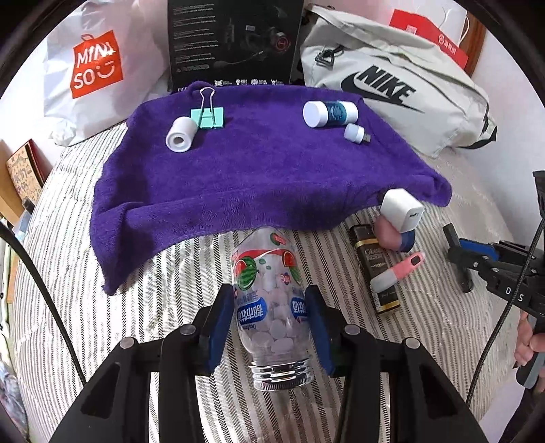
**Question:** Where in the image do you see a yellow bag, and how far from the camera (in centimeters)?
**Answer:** I don't see any yellow bag in this image.

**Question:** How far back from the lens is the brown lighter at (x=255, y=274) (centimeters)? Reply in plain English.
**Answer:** This image doesn't seem to have a brown lighter in it.

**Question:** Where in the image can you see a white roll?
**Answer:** (x=181, y=136)

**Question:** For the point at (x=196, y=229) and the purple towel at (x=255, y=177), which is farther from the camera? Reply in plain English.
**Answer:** I think the purple towel at (x=255, y=177).

